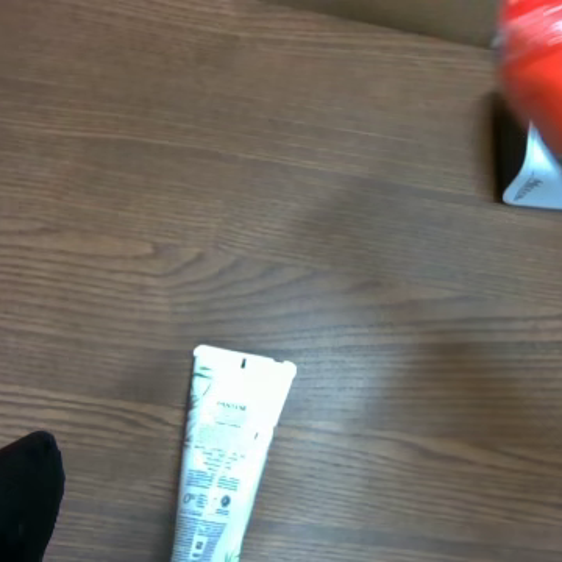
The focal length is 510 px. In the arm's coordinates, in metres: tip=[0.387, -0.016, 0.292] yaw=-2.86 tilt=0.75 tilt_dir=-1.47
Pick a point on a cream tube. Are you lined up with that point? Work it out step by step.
Cream tube: at (241, 384)
Spot straight below the gripper: (256, 435)
Gap right in the image ≈ -0.012 m
Gap up in the image ≈ 0.036 m
Image right, in the arm's axes = (cos(yaw), sin(yaw)) = (cos(-2.86), sin(-2.86)) = (-0.961, -0.278)
Image up, in the arm's axes = (-sin(yaw), cos(yaw)) = (0.278, -0.961)
Move = gap right × image right + gap up × image up = -0.012 × (-0.961, -0.278) + 0.036 × (0.278, -0.961) = (0.022, -0.031) m
New position = tip + move = (0.387, -0.016) + (0.022, -0.031) = (0.409, -0.047) m
Length of the move = √(0.022² + (-0.031)²) = 0.038 m
Lined up (within 0.02 m)? 0.038 ≥ 0.02, so no
